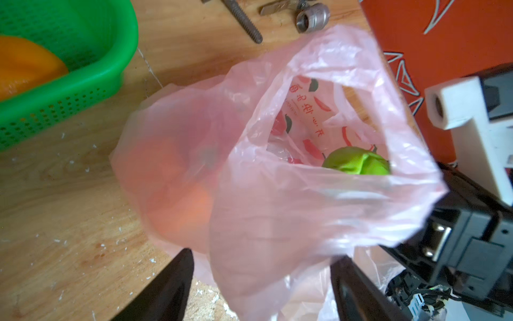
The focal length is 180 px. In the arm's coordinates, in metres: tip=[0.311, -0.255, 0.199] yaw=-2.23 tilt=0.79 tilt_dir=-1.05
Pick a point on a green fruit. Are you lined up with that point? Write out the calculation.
Green fruit: at (351, 159)
Where the gripper would land, going straight down: (212, 224)
Error right in the picture ≈ 0.100 m
Error up in the picture ≈ 0.062 m
Picture right, in the arm's axes = (cos(yaw), sin(yaw)) = (cos(-2.23), sin(-2.23)) = (-0.612, -0.790)
Picture up, in the arm's axes = (-sin(yaw), cos(yaw)) = (0.790, -0.612)
Move = error right · picture right + error up · picture up = 0.100 · (-0.612, -0.790) + 0.062 · (0.790, -0.612) = (-0.012, -0.117) m
Target = tip + move = (0.311, -0.255) + (-0.012, -0.117) = (0.299, -0.372) m
Length of the move = √((-0.012)² + (-0.117)²) = 0.118 m
Lined up (within 0.02 m)? 0.118 ≥ 0.02, so no
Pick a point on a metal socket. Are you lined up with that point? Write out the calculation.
Metal socket: at (312, 19)
Where the gripper would land, going straight down: (212, 224)
Error right in the picture ≈ 0.165 m
Error up in the picture ≈ 0.358 m
Picture right, in the arm's axes = (cos(yaw), sin(yaw)) = (cos(-2.23), sin(-2.23)) = (-0.612, -0.790)
Picture up, in the arm's axes = (-sin(yaw), cos(yaw)) = (0.790, -0.612)
Move = error right · picture right + error up · picture up = 0.165 · (-0.612, -0.790) + 0.358 · (0.790, -0.612) = (0.182, -0.349) m
Target = tip + move = (0.311, -0.255) + (0.182, -0.349) = (0.493, -0.604) m
Length of the move = √(0.182² + (-0.349)²) = 0.394 m
Lined up (within 0.02 m)? 0.394 ≥ 0.02, so no
